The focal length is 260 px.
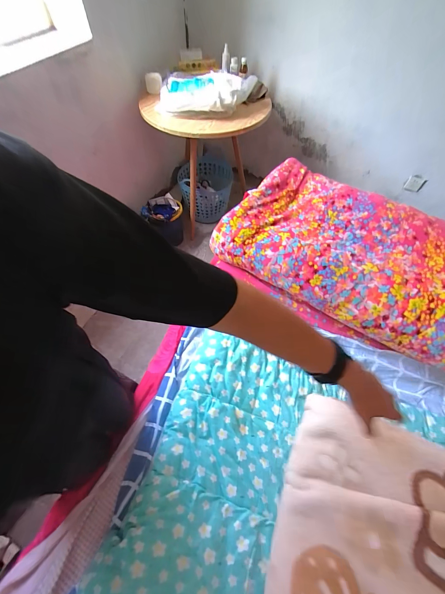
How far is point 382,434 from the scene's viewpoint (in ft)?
2.030

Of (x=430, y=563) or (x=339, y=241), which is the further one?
(x=339, y=241)

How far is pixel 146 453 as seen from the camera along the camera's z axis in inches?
28.70

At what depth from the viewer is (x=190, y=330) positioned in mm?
910

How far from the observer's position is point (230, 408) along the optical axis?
2.452 ft

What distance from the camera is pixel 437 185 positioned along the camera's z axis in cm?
153.6

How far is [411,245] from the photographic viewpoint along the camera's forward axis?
85.6 cm

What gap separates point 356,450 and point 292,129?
5.630 feet

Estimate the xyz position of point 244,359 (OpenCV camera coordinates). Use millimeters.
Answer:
(70, 197, 816)

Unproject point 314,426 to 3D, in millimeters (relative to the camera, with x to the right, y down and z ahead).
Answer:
(238, 336, 669)

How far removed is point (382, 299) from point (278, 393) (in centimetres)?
41.8

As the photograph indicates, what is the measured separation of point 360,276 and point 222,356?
491mm

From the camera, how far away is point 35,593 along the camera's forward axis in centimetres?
58.9

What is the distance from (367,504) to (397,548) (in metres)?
0.085

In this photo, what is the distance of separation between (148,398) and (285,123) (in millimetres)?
1695

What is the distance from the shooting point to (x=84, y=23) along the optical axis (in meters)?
0.985

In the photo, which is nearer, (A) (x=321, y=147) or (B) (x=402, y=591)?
(B) (x=402, y=591)

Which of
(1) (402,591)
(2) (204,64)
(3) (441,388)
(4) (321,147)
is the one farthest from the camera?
(4) (321,147)

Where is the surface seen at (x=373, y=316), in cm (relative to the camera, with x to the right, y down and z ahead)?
(45.7, 5.9, 78.2)

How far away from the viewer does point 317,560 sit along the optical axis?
1.761 ft

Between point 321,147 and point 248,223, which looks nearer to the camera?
point 248,223

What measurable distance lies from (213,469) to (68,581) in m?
0.402

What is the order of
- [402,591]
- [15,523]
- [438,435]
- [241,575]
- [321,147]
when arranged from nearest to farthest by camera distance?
1. [402,591]
2. [241,575]
3. [438,435]
4. [15,523]
5. [321,147]
